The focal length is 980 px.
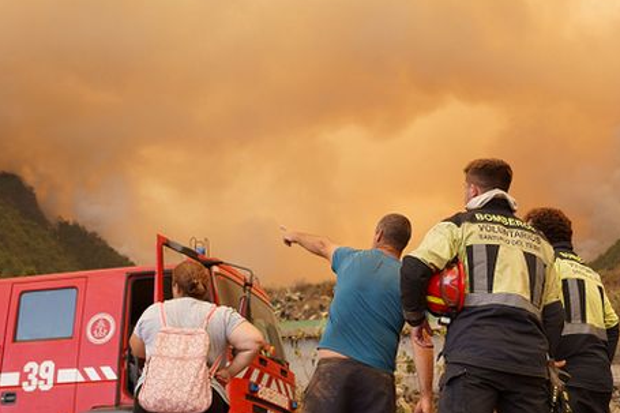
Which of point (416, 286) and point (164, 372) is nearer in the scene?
point (416, 286)

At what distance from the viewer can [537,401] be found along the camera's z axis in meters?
3.94

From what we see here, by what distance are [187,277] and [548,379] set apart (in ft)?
7.29

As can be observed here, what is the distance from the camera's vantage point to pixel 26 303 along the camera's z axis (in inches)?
385

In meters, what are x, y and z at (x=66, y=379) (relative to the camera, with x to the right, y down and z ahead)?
(-2.30, 1.63, 9.27)

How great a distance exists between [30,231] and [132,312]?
62500mm

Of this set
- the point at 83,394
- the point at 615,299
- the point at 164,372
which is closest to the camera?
the point at 164,372

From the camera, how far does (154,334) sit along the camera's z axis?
5261 millimetres

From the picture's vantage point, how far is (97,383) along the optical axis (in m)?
9.10

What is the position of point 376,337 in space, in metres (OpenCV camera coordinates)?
(0.36, 0.71, 5.31)

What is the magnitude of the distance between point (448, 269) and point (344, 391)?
139 cm

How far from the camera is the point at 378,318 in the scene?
17.5 feet

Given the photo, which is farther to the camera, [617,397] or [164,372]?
[617,397]

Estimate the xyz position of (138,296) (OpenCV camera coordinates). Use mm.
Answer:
(-1642, 859, 9368)

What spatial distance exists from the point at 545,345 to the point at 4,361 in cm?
694

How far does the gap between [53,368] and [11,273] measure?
40072 mm

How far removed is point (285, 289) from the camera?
93.8ft

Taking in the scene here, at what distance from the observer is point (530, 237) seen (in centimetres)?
418

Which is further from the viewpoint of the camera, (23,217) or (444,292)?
(23,217)

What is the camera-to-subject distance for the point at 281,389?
9.01m

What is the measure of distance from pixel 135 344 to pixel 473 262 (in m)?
2.16

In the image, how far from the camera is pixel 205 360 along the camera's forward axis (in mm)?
5154

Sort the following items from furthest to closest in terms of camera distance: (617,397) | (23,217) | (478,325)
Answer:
(23,217), (617,397), (478,325)
